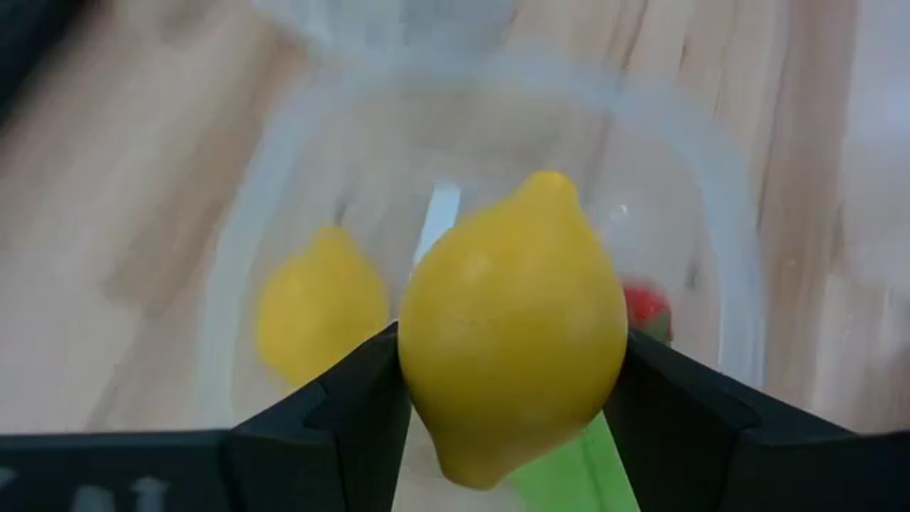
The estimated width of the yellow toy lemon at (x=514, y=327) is four centimetres.
